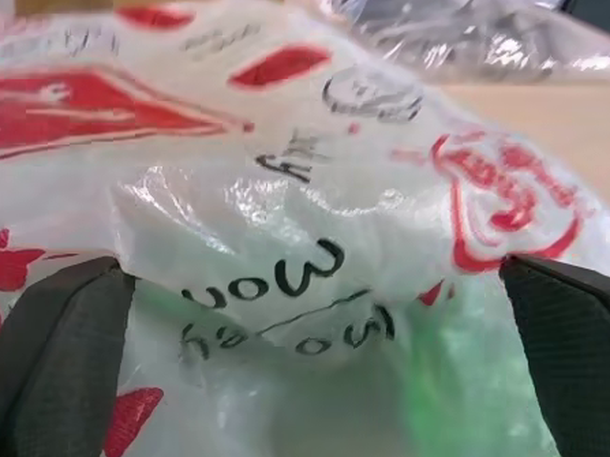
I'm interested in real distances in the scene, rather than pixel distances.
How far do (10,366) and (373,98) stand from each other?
11.5cm

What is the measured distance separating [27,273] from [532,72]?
41.9 cm

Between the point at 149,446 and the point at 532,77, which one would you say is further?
the point at 532,77

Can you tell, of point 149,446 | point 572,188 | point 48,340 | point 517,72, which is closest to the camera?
point 48,340

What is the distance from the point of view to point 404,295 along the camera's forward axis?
0.356 ft

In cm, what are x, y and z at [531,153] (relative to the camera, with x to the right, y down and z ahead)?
(5.6, -1.9, 13.9)

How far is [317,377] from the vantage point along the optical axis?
0.11 metres

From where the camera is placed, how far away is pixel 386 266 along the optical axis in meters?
0.11

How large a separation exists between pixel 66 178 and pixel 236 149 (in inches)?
1.47

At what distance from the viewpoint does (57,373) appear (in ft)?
0.21

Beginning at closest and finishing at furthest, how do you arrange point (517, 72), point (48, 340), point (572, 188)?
1. point (48, 340)
2. point (572, 188)
3. point (517, 72)

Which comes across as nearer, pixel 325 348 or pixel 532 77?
pixel 325 348

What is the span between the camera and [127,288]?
0.305 ft

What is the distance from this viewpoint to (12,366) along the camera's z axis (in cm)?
6.1

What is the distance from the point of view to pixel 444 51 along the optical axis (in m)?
0.40

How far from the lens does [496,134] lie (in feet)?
0.47

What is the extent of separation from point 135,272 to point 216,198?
0.02m

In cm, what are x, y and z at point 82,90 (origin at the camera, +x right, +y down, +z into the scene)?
(-6.4, -4.0, 15.2)

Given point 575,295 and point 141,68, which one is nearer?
point 575,295

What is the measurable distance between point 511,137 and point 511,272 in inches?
2.06

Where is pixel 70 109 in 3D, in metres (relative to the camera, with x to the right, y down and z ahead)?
(-0.064, -0.032, 0.142)

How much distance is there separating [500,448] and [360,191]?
0.203 feet

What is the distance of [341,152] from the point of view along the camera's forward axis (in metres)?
0.12
